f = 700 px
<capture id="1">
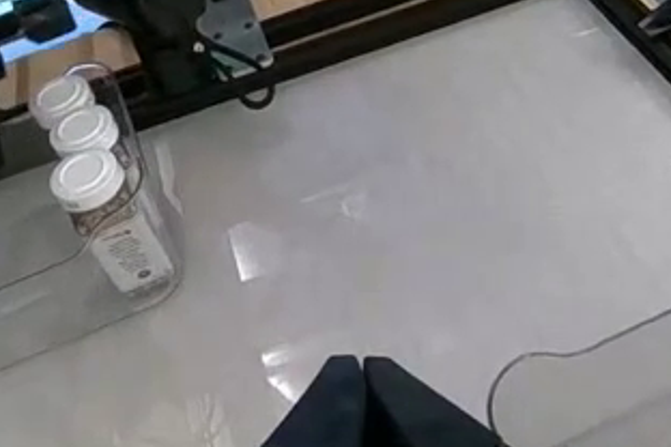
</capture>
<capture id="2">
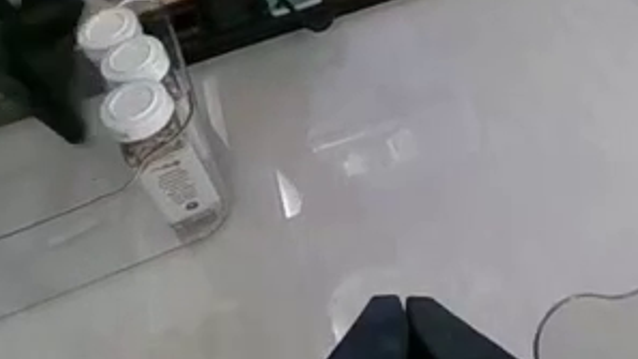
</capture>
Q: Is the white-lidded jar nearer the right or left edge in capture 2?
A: left
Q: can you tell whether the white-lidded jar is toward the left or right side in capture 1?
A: left
